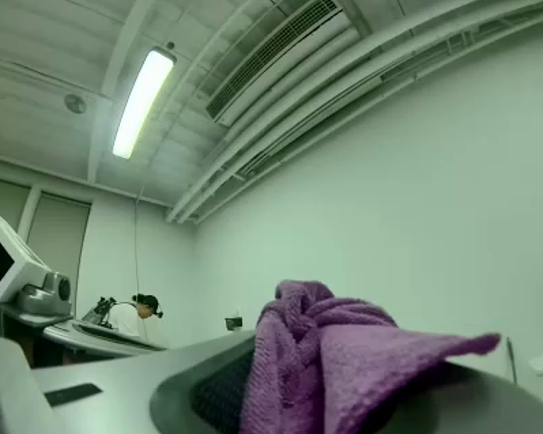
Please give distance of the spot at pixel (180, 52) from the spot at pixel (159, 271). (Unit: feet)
About 9 feet.
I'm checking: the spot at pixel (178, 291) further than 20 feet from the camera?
No.
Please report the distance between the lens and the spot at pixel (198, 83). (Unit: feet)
About 5 feet.
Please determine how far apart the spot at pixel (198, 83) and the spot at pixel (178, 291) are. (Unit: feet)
About 9 feet.
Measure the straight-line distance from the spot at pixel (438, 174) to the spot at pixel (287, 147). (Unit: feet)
About 5 feet.
